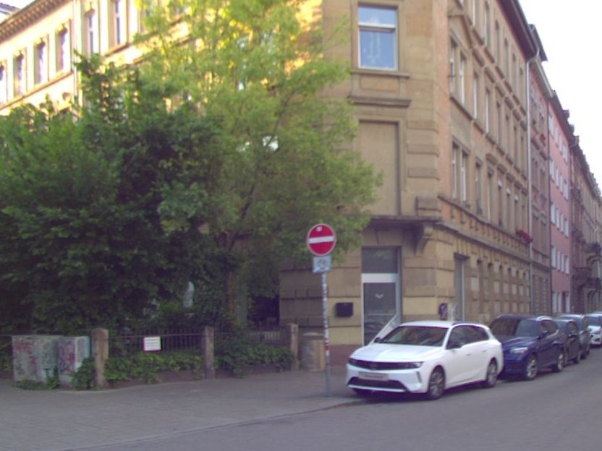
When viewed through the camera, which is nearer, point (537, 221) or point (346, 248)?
point (346, 248)

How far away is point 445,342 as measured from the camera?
13.8 metres

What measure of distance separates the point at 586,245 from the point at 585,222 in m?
2.39

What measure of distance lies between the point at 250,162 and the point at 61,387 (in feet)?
20.5

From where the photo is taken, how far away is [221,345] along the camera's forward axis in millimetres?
17714

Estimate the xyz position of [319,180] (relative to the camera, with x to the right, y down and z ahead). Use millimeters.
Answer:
(543, -1163, 19733)

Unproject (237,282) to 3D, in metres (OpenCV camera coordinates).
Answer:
(-1.64, 1.50, 19.53)

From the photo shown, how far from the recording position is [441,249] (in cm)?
2172

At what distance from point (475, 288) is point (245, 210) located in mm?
10362

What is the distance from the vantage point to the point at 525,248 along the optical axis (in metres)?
36.6

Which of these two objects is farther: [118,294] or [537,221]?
[537,221]

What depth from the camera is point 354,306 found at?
2054cm

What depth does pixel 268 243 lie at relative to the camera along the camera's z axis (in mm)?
19248

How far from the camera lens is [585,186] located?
74259 mm

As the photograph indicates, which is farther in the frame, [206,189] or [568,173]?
[568,173]

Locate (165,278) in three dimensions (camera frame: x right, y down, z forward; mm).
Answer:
(-3010, 1197, 16731)

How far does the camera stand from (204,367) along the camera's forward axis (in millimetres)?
17462

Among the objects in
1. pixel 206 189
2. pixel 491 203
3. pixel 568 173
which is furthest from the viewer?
pixel 568 173

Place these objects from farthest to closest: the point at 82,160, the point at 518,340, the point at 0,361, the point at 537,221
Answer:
the point at 537,221 > the point at 0,361 > the point at 518,340 > the point at 82,160

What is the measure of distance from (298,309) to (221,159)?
23.3 feet

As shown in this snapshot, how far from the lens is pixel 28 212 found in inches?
616

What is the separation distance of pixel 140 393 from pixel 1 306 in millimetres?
6337

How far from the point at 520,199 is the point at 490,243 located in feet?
29.8
